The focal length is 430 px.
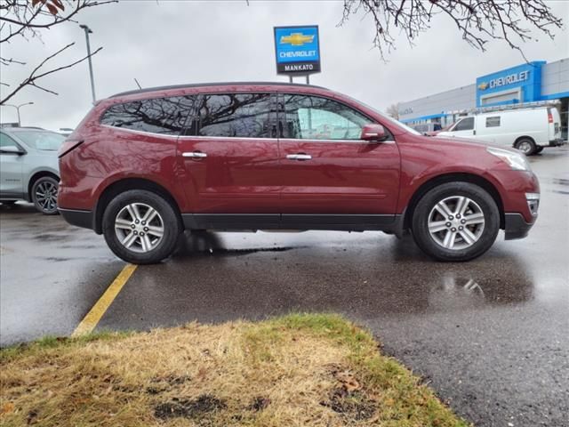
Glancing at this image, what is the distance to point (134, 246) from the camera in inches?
188

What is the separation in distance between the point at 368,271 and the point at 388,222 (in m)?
0.58

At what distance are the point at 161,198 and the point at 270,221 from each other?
3.99 feet

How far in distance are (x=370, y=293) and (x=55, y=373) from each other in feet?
8.08

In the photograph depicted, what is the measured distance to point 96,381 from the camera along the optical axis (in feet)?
7.66

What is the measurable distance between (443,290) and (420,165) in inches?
51.6

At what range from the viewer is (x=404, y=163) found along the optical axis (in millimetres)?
4410

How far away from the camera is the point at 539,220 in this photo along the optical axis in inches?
251

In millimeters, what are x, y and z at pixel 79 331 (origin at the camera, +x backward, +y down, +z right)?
(-3229, 883, -1536)

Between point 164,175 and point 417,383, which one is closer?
point 417,383

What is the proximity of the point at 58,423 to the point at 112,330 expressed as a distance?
4.01 ft

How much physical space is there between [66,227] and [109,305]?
428 cm

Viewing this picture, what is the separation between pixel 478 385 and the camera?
2.32 metres

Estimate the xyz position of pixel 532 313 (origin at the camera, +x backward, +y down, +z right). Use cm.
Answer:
(-324, 75, 186)

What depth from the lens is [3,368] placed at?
255 centimetres

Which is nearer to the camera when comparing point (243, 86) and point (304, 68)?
point (243, 86)

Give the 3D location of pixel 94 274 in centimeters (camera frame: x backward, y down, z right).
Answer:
(-465, 66, -205)

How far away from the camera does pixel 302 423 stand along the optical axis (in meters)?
1.96

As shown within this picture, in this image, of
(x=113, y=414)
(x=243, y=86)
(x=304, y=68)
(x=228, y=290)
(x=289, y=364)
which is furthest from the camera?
(x=304, y=68)

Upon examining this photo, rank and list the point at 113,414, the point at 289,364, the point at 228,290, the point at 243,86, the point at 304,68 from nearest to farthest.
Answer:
the point at 113,414 → the point at 289,364 → the point at 228,290 → the point at 243,86 → the point at 304,68

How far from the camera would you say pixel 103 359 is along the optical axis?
2.56 metres

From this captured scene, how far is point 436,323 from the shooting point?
313 cm

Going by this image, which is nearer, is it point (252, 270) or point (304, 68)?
point (252, 270)
